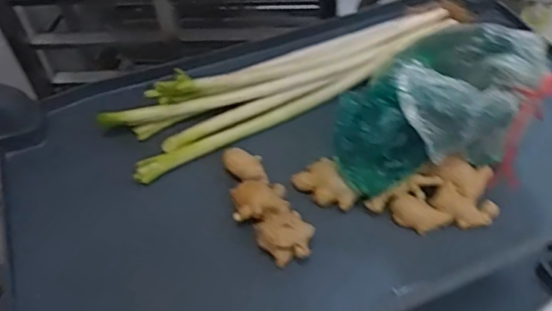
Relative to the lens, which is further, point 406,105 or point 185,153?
point 185,153

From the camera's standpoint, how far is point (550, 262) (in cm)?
91.9

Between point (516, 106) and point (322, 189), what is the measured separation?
254 millimetres

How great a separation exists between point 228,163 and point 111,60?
0.982 m

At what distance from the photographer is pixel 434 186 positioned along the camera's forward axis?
2.148 feet

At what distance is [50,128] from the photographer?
778mm

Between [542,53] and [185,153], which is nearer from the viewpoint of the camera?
[542,53]

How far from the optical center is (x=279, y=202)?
2.136ft

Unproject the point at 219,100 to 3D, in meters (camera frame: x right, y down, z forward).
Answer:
(-0.084, -0.083, 0.797)

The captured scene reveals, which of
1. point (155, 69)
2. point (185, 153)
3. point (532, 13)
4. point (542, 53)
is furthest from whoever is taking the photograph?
point (532, 13)

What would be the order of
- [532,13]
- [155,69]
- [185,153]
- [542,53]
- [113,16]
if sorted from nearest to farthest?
[542,53]
[185,153]
[155,69]
[113,16]
[532,13]

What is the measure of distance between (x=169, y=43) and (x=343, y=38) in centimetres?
37.8

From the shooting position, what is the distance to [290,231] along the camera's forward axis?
2.039 ft

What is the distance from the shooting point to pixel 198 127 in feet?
2.493

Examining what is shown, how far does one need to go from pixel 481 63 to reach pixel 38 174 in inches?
22.88

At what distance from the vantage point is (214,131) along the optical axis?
76.3 centimetres

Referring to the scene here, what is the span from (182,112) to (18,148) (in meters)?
0.232

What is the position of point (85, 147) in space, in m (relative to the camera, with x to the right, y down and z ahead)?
(-0.265, -0.012, 0.749)

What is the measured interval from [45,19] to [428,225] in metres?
1.384

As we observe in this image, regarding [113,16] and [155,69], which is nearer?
[155,69]

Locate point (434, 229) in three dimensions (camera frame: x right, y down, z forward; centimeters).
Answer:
(19.8, 9.3, 64.9)

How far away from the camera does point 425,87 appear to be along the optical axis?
61.3 centimetres

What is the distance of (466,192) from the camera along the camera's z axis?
64.8cm
